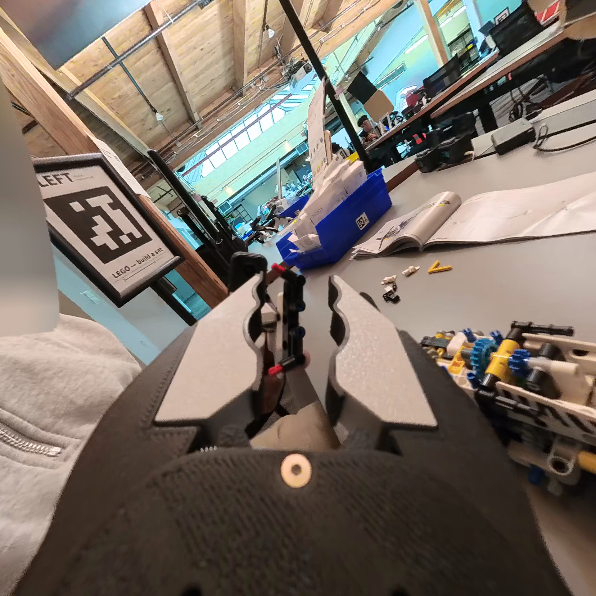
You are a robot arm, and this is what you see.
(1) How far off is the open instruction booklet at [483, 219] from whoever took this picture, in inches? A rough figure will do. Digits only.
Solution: 14
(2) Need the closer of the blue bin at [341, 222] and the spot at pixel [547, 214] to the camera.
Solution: spot at pixel [547, 214]
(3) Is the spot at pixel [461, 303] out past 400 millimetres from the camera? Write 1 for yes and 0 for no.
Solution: 0
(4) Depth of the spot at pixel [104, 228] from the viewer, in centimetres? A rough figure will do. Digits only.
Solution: 56
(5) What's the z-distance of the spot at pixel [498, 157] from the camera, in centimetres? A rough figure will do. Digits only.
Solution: 52
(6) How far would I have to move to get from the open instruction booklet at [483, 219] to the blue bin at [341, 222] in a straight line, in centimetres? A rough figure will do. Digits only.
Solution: 30
